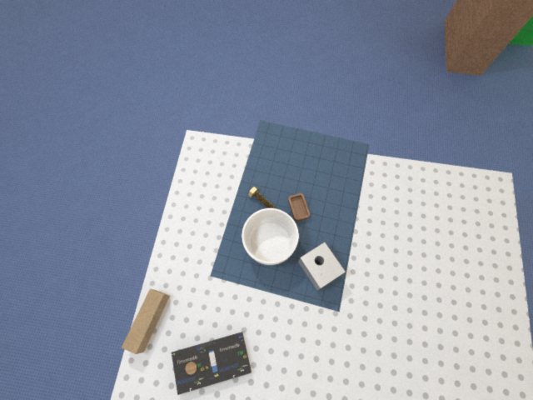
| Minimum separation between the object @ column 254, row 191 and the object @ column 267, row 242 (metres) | 0.013 m |
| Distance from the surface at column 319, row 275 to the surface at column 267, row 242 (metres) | 0.180 m |
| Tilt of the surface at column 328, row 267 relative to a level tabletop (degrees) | 1° |
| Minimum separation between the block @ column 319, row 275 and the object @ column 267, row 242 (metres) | 0.023 m |
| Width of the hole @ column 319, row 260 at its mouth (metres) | 0.026 m |
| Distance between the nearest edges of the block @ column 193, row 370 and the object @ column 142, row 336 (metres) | 0.071 m |
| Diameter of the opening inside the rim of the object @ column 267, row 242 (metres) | 0.141 m |
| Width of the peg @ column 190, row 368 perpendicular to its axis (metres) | 0.027 m |
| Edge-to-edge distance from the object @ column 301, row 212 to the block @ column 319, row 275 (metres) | 0.092 m |
